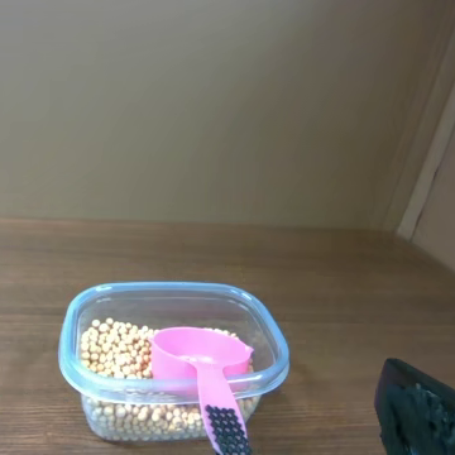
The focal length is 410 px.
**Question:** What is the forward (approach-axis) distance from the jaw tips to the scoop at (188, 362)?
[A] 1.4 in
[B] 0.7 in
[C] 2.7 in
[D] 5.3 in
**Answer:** D

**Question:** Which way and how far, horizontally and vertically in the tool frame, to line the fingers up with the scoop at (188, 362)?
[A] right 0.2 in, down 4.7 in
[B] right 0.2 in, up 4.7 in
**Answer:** A

